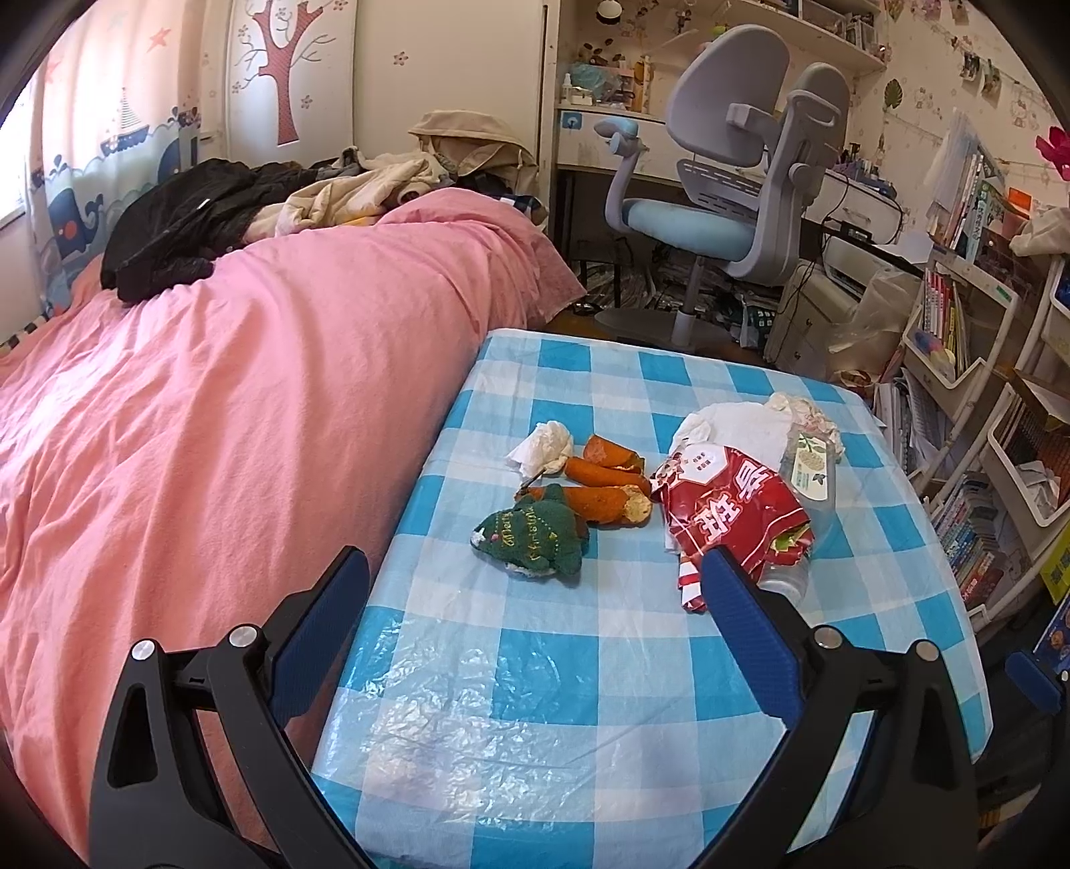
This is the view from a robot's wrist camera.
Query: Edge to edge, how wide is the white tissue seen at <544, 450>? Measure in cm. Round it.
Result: around 3 cm
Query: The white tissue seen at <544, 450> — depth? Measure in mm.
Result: around 310 mm
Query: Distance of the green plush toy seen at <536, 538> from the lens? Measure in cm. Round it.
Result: around 24 cm
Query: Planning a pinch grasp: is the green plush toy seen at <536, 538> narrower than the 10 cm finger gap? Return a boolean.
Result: true
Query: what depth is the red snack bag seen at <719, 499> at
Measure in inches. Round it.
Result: around 10 in
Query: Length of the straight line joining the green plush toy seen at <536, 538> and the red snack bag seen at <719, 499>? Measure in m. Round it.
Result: around 0.13 m
